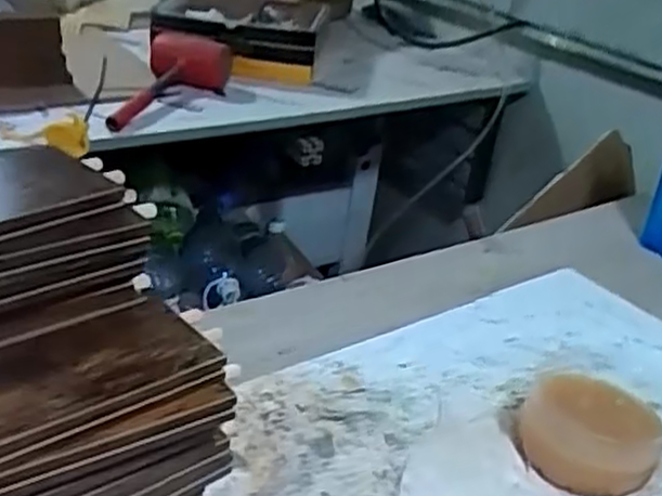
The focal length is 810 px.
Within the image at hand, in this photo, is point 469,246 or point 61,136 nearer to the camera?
point 469,246

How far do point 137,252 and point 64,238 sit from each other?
4.3 cm

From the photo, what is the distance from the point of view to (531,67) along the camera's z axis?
1.678 meters

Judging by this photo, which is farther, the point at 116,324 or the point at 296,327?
the point at 296,327

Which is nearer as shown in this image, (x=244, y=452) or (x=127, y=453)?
(x=127, y=453)

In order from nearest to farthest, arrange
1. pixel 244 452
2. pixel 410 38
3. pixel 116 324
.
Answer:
pixel 116 324 < pixel 244 452 < pixel 410 38

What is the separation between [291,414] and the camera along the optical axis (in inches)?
25.39

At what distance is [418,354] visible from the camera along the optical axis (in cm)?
73.8

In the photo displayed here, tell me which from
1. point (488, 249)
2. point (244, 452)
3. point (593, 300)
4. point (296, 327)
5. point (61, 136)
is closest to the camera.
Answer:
point (244, 452)

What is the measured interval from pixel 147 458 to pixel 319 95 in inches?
46.53

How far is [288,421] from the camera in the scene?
637mm

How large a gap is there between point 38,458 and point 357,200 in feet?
5.256

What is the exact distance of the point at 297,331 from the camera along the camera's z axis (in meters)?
0.748

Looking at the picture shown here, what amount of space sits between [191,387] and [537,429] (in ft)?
1.142

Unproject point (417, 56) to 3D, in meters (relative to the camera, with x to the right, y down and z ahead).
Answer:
(0.178, -0.394, 1.690)

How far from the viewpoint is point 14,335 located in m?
0.381

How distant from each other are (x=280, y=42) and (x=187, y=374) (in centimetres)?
120.4

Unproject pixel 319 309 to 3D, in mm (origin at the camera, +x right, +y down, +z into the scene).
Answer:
(-12, 59, 772)

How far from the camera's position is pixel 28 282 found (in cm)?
37.6

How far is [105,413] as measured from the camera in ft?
1.162

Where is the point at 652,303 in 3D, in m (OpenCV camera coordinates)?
(0.368, 0.064, 0.946)

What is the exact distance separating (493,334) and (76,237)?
0.497m

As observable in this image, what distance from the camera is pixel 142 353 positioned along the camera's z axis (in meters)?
0.387
